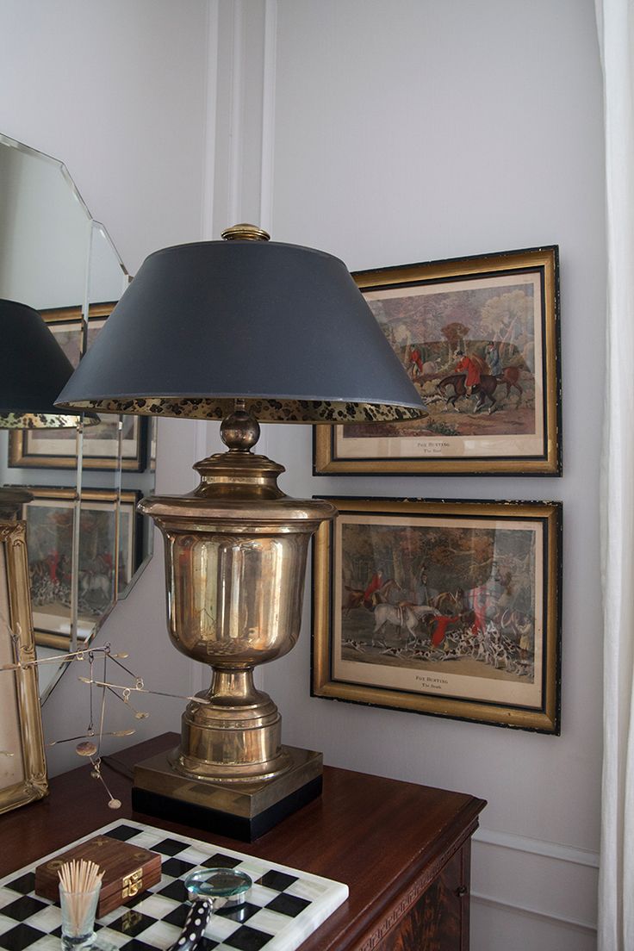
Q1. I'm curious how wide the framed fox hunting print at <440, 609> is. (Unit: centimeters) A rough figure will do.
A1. Roughly 39 cm.

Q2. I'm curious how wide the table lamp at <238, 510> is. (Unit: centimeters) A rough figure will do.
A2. Roughly 44 cm.

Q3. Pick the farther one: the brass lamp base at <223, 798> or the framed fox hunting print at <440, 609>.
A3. The framed fox hunting print, I'd say.

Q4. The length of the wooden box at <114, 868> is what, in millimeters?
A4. Estimated 138 mm.

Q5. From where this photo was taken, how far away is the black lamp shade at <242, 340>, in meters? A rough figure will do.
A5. I'd estimate 1.32 m.

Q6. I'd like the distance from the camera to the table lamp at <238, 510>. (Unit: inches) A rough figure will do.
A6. 56 in from the camera.

